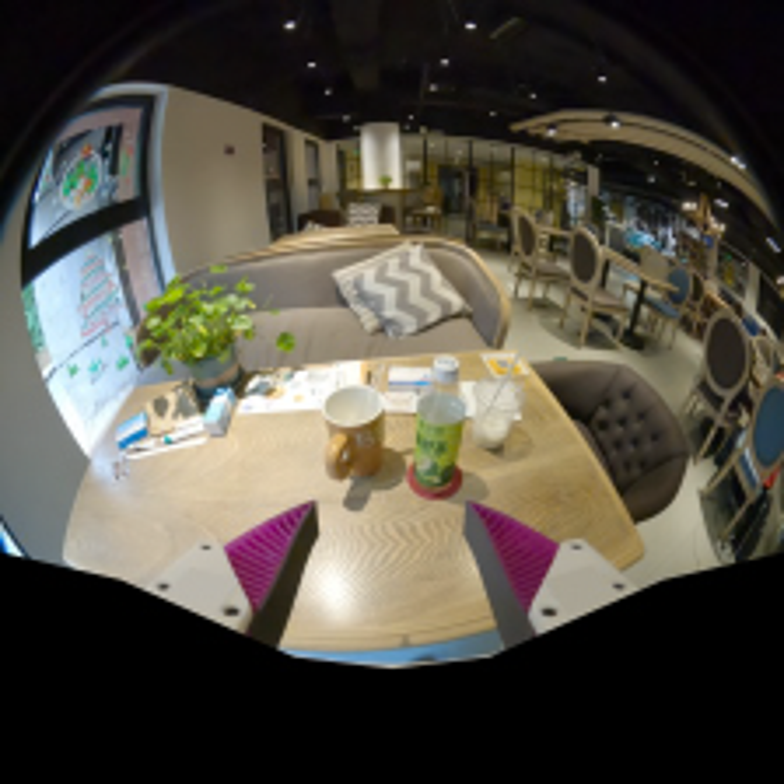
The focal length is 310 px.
For this photo, is the cup located at (351, 414) or the bottle located at (442, 411) closer to the camera?
bottle

Wider than 20 cm? I mean the cup located at (351, 414).
No.

Tell me how long the cup located at (351, 414) is, end to end. Answer in centimetres.
13.4

checking depth order, the plant located at (190, 323) or the patterned cushion located at (411, 295) nearer the camera?
plant

